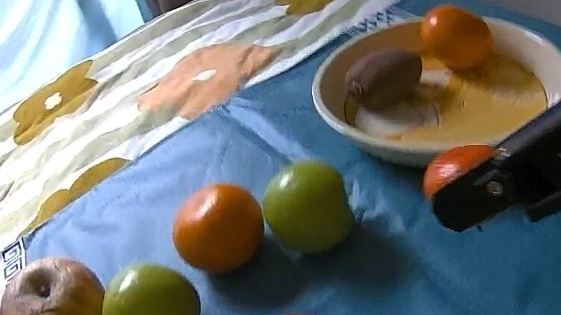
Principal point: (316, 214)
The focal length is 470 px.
Prompt: Estimate the offset from the camera to the brownish apple in centimetres, expressed along x right, y forward, z up.
Response: (-14.3, 24.1, -4.4)

